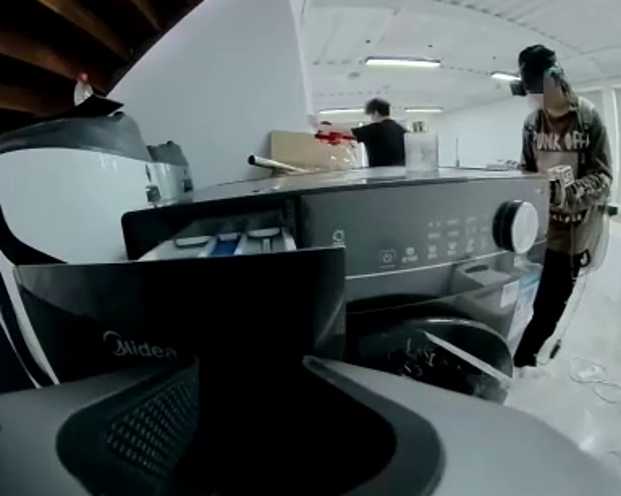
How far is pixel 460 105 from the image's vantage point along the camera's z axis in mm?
5294

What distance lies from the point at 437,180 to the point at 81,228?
55.7 cm

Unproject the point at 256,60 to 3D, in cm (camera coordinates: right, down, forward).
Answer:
(-29.8, -124.4, 133.9)

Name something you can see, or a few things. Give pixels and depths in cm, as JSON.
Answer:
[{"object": "dark washing machine", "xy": [443, 239], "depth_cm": 25.9}]

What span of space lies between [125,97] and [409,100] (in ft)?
20.06

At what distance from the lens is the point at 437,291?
0.891 feet

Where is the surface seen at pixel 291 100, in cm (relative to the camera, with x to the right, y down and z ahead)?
(-8.9, -99.3, 150.1)

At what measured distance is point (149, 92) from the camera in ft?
3.92

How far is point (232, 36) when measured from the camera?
4.035ft

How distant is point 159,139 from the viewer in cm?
132.2

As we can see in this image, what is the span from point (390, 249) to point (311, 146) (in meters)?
1.47

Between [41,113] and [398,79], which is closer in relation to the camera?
[41,113]

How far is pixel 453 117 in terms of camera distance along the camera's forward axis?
5179 mm

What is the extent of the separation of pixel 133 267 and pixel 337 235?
0.613ft

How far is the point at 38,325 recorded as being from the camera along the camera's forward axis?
74 millimetres

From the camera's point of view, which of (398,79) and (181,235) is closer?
(181,235)

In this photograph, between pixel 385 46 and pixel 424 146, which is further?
pixel 385 46

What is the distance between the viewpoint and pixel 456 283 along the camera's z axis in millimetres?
271
